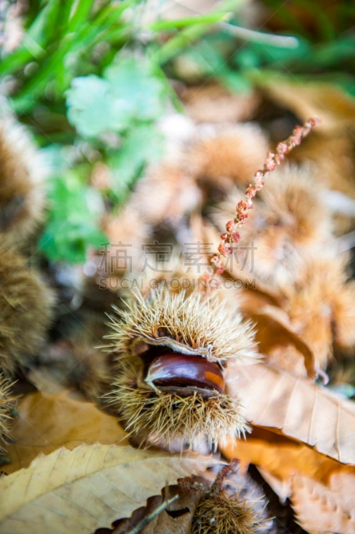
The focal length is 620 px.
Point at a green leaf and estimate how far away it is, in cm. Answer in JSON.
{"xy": [115, 98], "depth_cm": 30.4}
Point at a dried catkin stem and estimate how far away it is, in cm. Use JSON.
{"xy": [256, 187], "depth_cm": 22.6}
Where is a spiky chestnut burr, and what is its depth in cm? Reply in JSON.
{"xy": [177, 365], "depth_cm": 22.8}
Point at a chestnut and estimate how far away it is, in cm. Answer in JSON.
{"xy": [185, 372], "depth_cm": 22.7}
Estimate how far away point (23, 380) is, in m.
0.257
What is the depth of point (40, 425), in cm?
23.9
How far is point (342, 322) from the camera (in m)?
0.274
